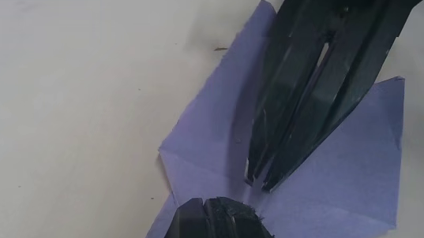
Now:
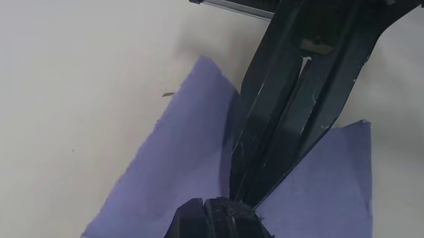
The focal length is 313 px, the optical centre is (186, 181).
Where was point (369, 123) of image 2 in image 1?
[403, 79]
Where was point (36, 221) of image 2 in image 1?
[99, 143]
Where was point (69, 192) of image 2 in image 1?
[127, 121]
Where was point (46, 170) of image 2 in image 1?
[105, 103]
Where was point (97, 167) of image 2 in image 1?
[152, 102]
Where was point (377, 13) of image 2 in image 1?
out of view
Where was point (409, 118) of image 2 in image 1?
out of view
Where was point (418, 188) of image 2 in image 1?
out of view
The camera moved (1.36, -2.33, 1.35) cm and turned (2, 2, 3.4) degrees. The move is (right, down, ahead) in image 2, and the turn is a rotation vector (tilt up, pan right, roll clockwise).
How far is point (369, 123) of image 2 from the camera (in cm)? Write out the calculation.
In image 1: (403, 79)
Lens distortion: too large to triangulate
Depth ≈ 13.7 cm
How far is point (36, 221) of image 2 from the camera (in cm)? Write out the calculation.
In image 1: (99, 143)
Lens distortion: small
Without the rotation = (99, 143) rotated by (-2, -2, -3.4) degrees = (86, 159)
Parallax in y = 159 − 221 = -62 px
Pixels from centre = 159 − 181 = -22 px
Depth = (focal length × move down − pixels from centre × move ahead) ÷ parallax = (313 × (-2.33) − (-22) × 1.35) ÷ (-62) = (-729.29 − (-29.7)) ÷ (-62) = -699.59 ÷ (-62) = 11.3 cm
